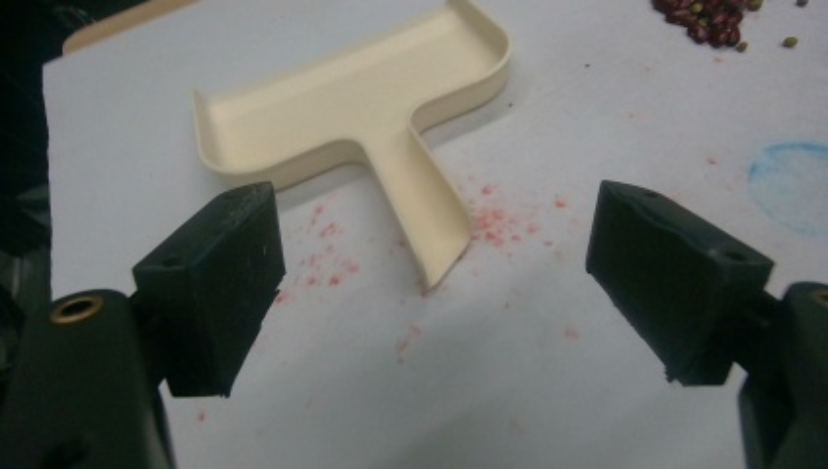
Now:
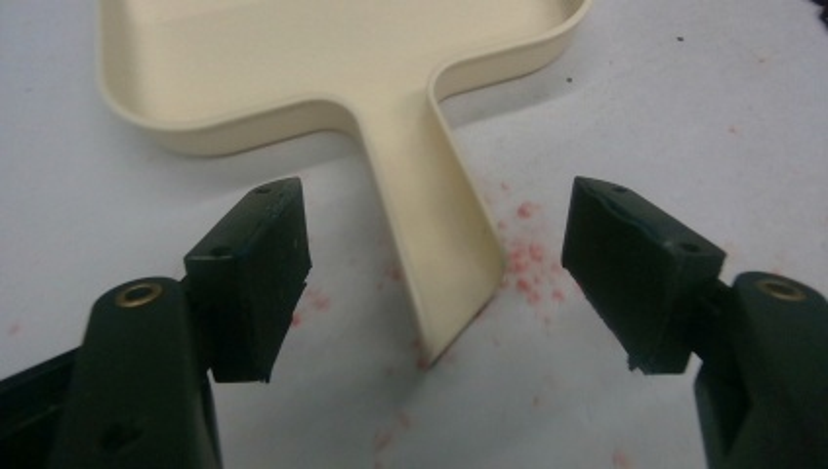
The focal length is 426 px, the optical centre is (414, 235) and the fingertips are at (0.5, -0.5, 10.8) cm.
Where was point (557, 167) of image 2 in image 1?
[507, 159]
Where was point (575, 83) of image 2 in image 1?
[514, 106]
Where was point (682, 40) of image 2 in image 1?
[589, 66]
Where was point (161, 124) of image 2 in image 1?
[236, 169]
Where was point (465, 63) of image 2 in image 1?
[432, 102]
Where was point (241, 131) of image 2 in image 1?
[290, 169]
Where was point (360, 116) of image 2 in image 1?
[366, 147]
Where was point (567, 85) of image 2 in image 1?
[509, 108]
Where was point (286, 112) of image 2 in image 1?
[318, 151]
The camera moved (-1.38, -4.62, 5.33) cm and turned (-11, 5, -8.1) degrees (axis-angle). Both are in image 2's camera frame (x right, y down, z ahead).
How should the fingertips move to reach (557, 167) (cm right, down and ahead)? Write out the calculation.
In image 1: (507, 159)
Lens distortion: small
With the camera's turn undone = (507, 159) rotated by (11, -5, 8.1) degrees = (488, 85)
Parallax in y = 85 - 167 = -82 px
Pixels from centre = 85 - 235 = -150 px
Depth = (focal length * move down - pixels from centre * move ahead) / parallax = (426 * (-4.62) - (-150) * 5.33) / (-82) = (-1968.12 - (-799.5)) / (-82) = -1168.62 / (-82) = 14.3 cm
Right of the camera = (x - centre x) * depth / focal length = (557 - 414) * 14.3 / 426 = 4.8 cm
Down from the camera = (y - centre y) * depth / focal length = (167 - 235) * 14.3 / 426 = -2.3 cm
Offset = (right, down, depth) - fingertips = (4.8, -2.3, 14.3) - (0.5, -0.5, 10.8) = (4.3, -1.8, 3.5) cm
Between the fingers? no
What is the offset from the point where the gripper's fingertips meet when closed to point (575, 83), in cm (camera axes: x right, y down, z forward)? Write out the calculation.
In image 1: (514, 106)
Lens distortion: small
With the camera's turn undone = (514, 106) rotated by (11, -5, 8.1) degrees = (506, 28)
Parallax in x = 506 - 575 = -69 px
Pixels from centre = 506 - 414 = 92 px
Depth = (focal length * move right - pixels from centre * move ahead) / parallax = (426 * (-1.38) - 92 * 5.33) / (-69) = (-587.88 - 490.36) / (-69) = -1078.24 / (-69) = 15.6 cm
Right of the camera = (x - centre x) * depth / focal length = (575 - 414) * 15.6 / 426 = 5.9 cm
Down from the camera = (y - centre y) * depth / focal length = (83 - 235) * 15.6 / 426 = -5.6 cm
Offset = (right, down, depth) - fingertips = (5.9, -5.6, 15.6) - (0.5, -0.5, 10.8) = (5.4, -5.1, 4.8) cm
Between the fingers? no
